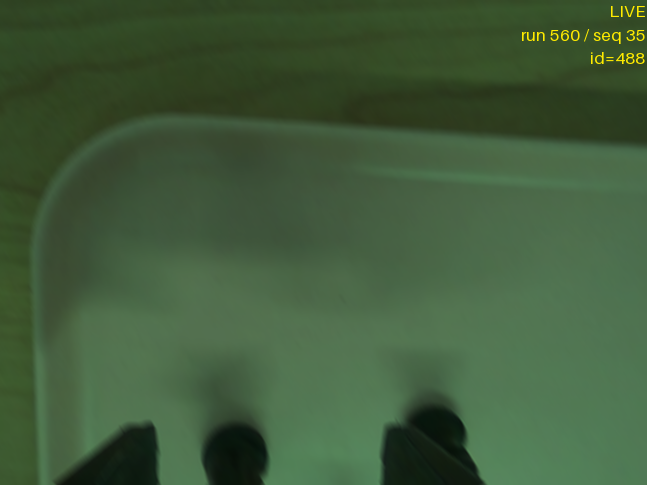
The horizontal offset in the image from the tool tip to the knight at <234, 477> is 9 mm left.
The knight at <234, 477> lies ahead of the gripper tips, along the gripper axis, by 11 mm.
